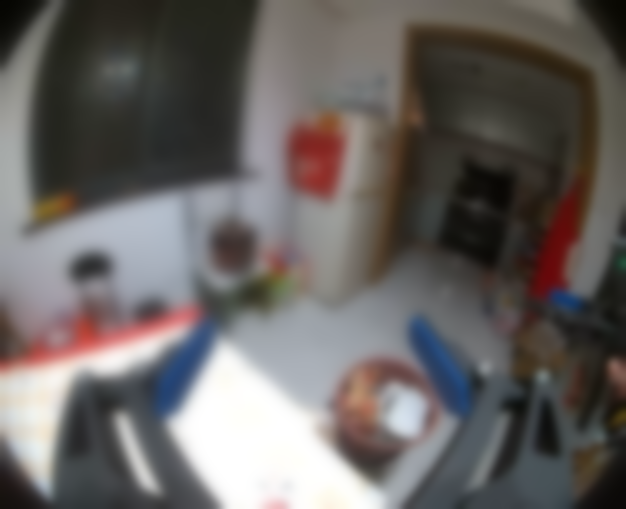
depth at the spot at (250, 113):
1.35 meters
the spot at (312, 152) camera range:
1.50 meters
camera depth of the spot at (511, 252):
2.18 meters
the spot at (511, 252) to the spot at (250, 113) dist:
3.04 meters
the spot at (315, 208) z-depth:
1.63 meters
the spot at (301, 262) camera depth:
1.80 meters
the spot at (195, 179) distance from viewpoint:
1.29 meters
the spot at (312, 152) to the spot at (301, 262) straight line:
0.80 meters
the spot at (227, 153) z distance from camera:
1.49 meters
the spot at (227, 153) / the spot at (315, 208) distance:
0.74 meters
